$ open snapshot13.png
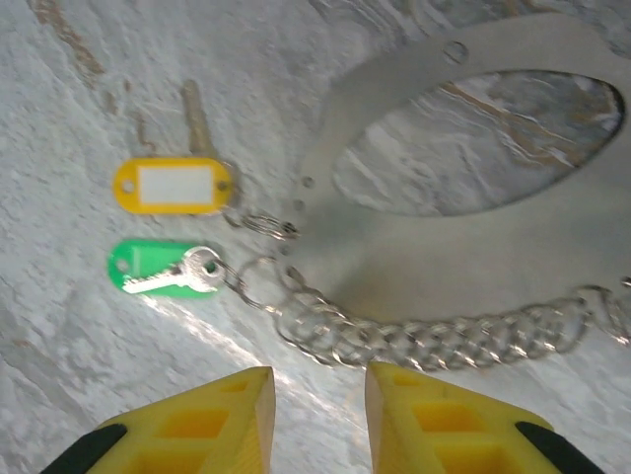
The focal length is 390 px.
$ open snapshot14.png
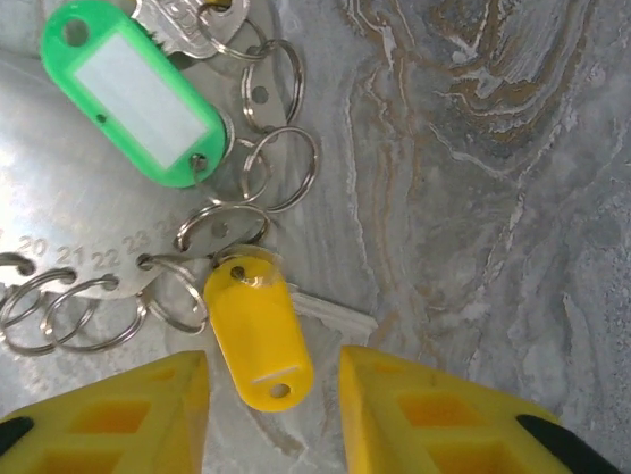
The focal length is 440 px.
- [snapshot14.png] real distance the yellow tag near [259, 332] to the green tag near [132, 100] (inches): 2.5
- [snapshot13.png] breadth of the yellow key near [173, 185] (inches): 0.9
